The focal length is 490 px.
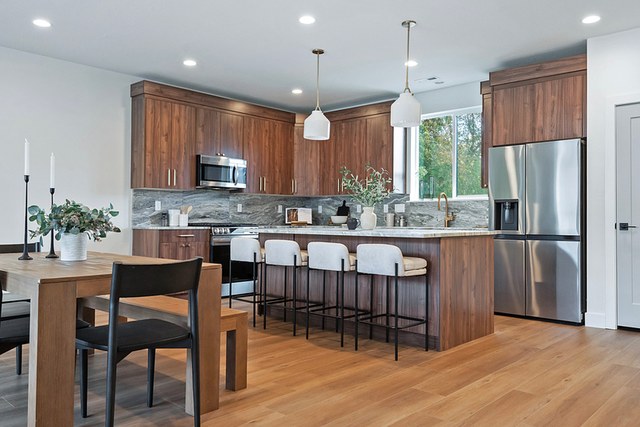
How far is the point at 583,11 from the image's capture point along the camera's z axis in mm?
3809

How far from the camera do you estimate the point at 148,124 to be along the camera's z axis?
551cm

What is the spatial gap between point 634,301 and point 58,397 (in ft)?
14.2

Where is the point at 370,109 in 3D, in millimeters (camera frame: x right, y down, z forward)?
(676, -1379, 6521)

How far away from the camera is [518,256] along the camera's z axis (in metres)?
4.72

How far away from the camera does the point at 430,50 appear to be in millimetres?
4736

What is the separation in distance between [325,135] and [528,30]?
1.97 meters

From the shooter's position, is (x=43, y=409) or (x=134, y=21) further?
(x=134, y=21)

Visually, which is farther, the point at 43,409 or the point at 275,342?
the point at 275,342

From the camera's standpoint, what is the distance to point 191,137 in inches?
232

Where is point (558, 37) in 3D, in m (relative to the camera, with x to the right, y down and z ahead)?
(2.13, -1.57, 4.35)

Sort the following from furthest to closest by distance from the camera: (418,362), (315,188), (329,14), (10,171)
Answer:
(315,188)
(10,171)
(329,14)
(418,362)

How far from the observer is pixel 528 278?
4.66 m

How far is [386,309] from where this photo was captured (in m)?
3.78

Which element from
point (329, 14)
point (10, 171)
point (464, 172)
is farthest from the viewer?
point (464, 172)

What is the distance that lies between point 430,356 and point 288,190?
4085mm

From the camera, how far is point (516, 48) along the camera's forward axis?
4.63m

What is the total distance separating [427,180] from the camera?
6302mm

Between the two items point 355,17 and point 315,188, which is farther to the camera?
point 315,188

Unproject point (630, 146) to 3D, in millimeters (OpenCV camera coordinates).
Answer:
(2673, -571, 4146)

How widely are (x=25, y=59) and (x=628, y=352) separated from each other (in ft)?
19.3

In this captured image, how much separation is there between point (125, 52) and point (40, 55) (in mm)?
913

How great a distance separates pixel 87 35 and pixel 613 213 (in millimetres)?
4890
